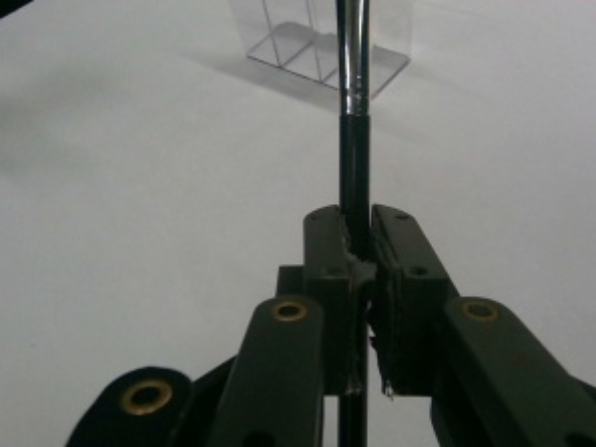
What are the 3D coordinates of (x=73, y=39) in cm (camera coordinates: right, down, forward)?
(-22.1, -18.2, 43.6)

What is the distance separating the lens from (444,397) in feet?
0.24

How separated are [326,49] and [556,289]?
0.20 metres

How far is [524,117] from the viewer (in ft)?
0.89

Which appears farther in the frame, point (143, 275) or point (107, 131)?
point (107, 131)

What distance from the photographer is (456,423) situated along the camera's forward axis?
6.7cm

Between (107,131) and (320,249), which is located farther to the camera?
(107,131)

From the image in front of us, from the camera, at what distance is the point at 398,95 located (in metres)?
0.30

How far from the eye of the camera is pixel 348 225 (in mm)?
92

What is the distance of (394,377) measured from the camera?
0.08 m

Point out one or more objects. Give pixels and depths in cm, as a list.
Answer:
- stick (352, 53): 8.7 cm
- box (291, 35): 30.4 cm

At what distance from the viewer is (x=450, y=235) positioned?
9.09 inches

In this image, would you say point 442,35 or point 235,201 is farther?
point 442,35

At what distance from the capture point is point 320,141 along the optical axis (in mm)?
291

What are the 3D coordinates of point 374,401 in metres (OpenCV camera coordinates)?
(0.034, 0.079, 0.190)

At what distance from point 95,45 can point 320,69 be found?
243 millimetres

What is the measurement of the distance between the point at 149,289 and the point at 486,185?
0.655 ft

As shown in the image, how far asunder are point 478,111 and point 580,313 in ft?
0.47
